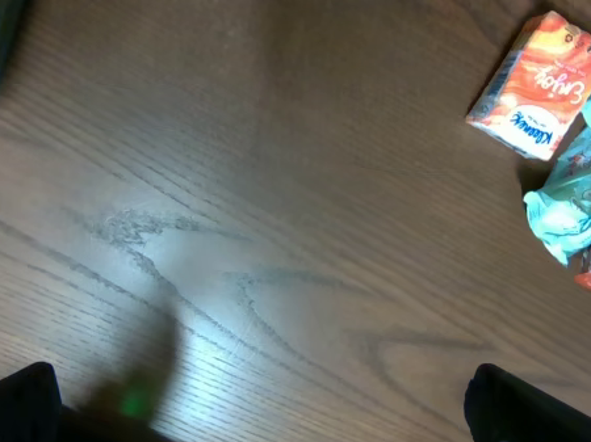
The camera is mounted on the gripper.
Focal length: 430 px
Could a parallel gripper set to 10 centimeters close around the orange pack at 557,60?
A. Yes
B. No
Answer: A. Yes
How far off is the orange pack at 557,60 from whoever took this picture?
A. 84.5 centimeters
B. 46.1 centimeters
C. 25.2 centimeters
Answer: C. 25.2 centimeters
